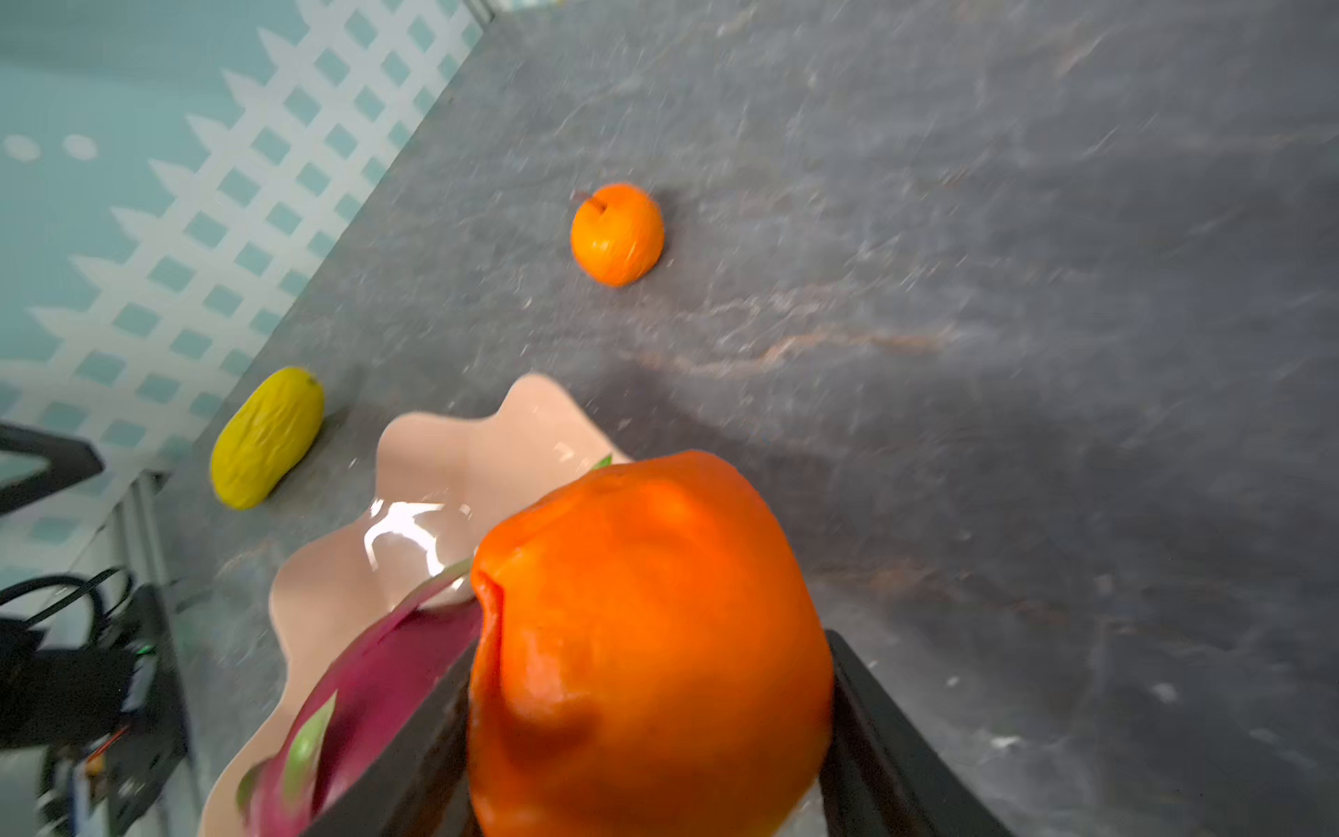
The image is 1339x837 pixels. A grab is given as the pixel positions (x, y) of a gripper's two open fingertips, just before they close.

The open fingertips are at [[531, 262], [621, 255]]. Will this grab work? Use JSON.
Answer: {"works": false, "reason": "finger_hits_object"}

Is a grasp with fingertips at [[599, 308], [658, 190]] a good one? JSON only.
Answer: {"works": true}

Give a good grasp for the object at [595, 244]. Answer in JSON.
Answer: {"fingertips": [[579, 289], [674, 204]]}

